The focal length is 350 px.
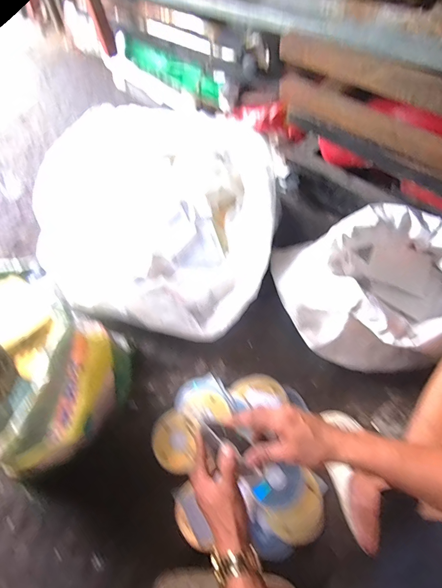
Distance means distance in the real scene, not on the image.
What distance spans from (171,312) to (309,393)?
405 mm

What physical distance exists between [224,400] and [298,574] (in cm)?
34.8

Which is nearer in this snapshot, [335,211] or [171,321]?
[171,321]

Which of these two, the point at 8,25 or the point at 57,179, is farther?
the point at 8,25

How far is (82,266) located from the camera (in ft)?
2.762

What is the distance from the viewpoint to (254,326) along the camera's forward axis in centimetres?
88.0

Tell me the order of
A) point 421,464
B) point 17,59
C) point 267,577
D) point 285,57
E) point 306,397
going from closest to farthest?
point 421,464
point 267,577
point 285,57
point 306,397
point 17,59

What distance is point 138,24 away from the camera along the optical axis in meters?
1.056

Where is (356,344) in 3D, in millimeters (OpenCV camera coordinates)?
(295, 110, 753)

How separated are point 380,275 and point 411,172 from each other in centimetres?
22.7

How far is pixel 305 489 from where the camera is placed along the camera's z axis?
0.717m

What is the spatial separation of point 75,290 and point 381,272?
0.724 metres

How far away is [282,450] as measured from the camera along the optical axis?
1.536ft

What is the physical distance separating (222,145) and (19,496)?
988 mm

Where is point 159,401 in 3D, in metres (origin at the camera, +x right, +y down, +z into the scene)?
(-0.149, 0.263, 0.843)

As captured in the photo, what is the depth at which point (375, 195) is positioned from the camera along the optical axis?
81.2 cm

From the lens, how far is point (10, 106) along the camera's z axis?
1357 millimetres

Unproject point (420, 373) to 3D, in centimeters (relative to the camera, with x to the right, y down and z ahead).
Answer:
(45.4, 18.1, 78.5)

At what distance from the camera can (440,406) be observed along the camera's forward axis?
1.694 feet

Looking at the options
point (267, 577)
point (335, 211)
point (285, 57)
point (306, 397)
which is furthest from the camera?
point (335, 211)

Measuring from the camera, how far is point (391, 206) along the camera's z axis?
71.8 cm

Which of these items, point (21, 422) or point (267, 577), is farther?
point (267, 577)

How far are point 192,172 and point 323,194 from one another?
39.5cm
